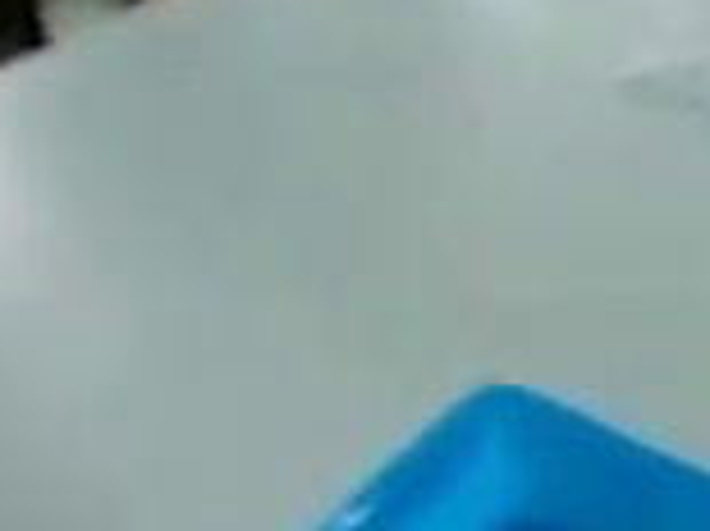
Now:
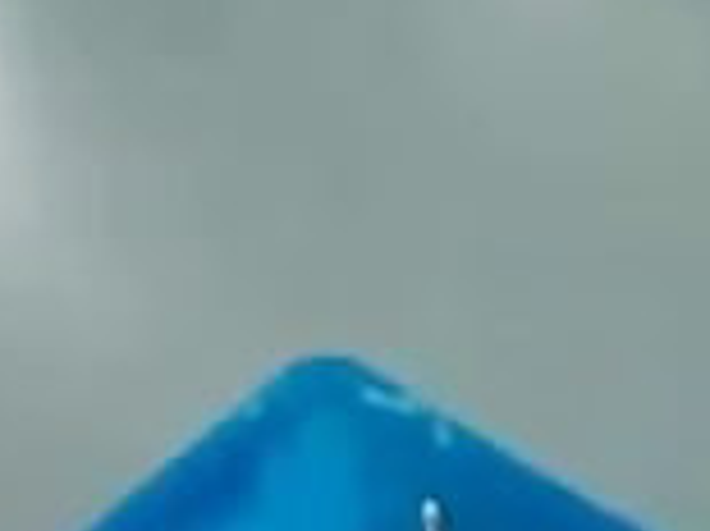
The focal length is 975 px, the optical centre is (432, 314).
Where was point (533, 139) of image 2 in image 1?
[593, 240]
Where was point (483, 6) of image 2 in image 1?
[538, 130]
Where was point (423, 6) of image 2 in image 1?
[488, 129]
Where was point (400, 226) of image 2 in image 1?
[498, 308]
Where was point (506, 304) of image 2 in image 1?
[586, 364]
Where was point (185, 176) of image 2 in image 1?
[314, 269]
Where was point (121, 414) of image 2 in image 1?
[297, 449]
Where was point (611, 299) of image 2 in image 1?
[664, 360]
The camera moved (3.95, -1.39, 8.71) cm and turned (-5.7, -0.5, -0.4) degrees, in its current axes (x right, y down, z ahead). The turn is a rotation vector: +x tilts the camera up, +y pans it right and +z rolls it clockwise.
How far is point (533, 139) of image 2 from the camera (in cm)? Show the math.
In image 1: (593, 240)
Lens distortion: small
With the camera's turn undone = (593, 240) rotated by (5.7, 0.5, 0.4) degrees = (605, 142)
Shift in x = 605 - 533 = 72 px
Pixels from centre = 605 - 432 = 173 px
Depth = (focal length * move right - pixels from centre * move ahead) / shift = (975 * 3.95 - 173 * 8.71) / 72 = (3851.25 - 1506.83) / 72 = 2344.42 / 72 = 32.6 cm
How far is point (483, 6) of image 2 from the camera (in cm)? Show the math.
In image 1: (538, 130)
Lens distortion: too large to triangulate
Estimated depth: about 41.1 cm
